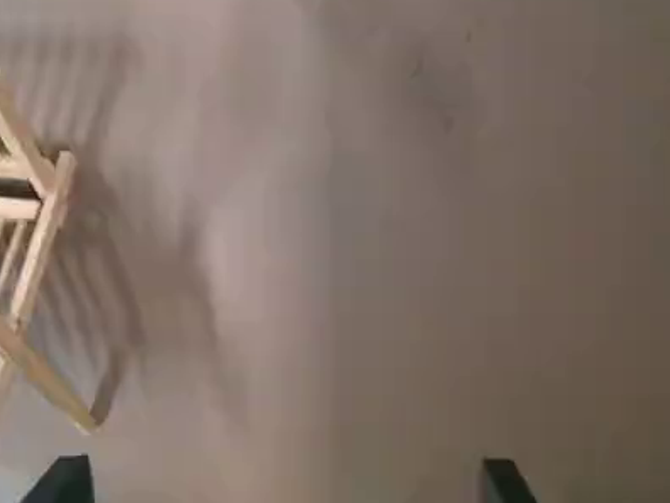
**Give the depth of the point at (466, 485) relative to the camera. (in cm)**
The depth of the point at (466, 485) is 68.8 centimetres.

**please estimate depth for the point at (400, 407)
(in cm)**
The distance between the lens and the point at (400, 407) is 66.9 centimetres.

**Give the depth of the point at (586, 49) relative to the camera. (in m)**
Looking through the camera, the point at (586, 49) is about 0.563 metres away.

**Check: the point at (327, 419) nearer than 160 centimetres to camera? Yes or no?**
Yes

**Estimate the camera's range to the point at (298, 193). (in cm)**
The estimated depth of the point at (298, 193) from the camera is 61.6 centimetres.

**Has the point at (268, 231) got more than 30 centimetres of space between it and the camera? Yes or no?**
Yes

